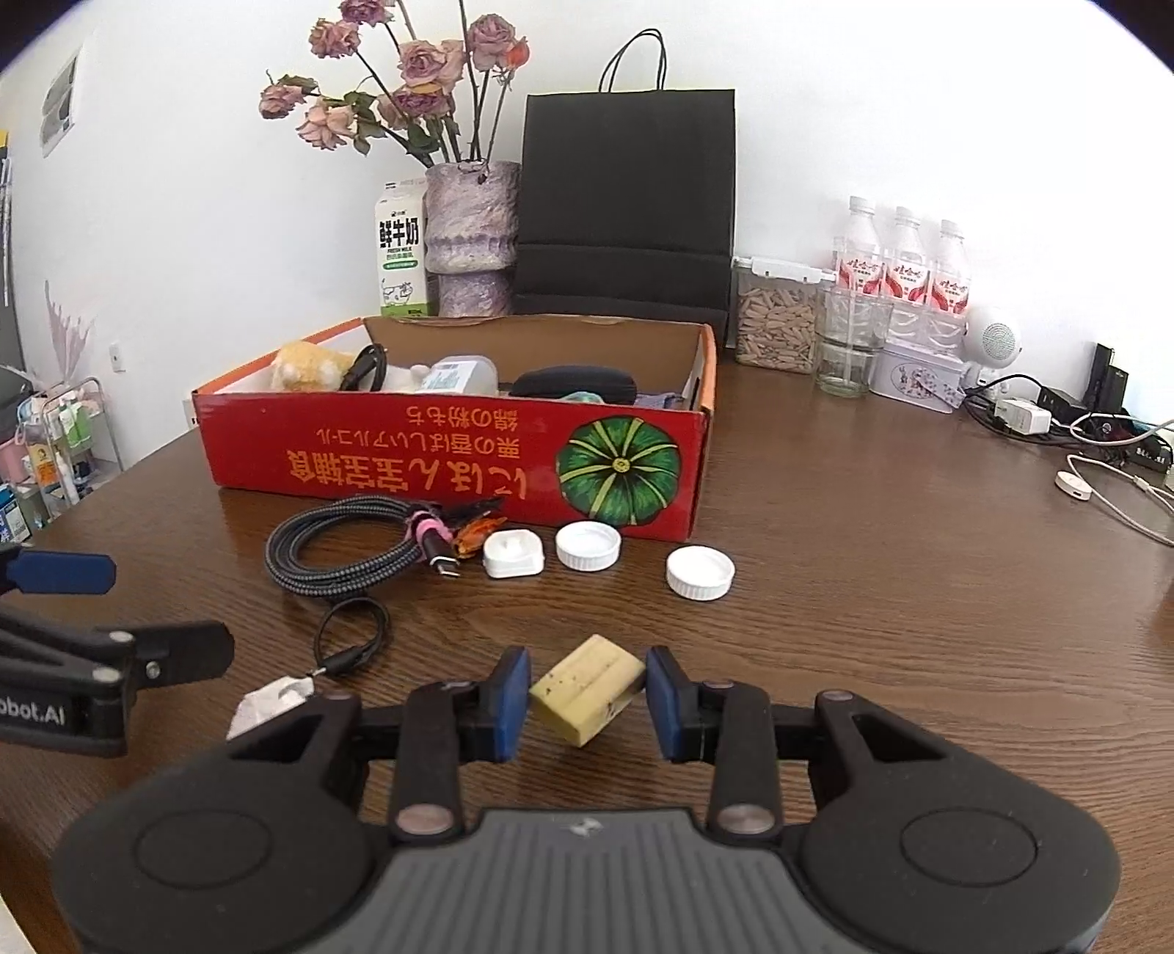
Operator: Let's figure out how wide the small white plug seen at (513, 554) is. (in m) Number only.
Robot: 0.028
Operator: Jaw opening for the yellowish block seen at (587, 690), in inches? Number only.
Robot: 0.9
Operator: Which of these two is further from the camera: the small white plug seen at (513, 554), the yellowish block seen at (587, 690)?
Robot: small white plug
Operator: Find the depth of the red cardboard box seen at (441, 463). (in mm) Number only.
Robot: 278
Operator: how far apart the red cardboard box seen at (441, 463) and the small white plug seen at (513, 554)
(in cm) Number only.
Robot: 6.8
